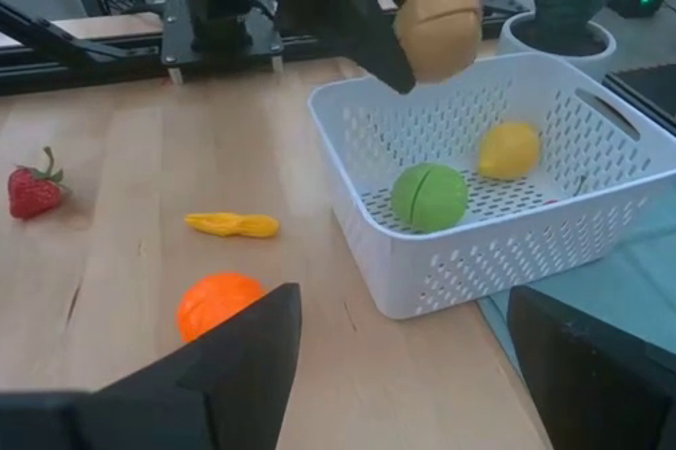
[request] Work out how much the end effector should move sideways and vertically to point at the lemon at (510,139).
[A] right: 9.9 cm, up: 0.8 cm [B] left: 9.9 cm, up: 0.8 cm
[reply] A
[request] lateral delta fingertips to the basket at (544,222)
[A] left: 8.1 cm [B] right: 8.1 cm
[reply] B
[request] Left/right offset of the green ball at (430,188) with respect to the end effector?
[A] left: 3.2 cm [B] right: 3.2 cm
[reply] B
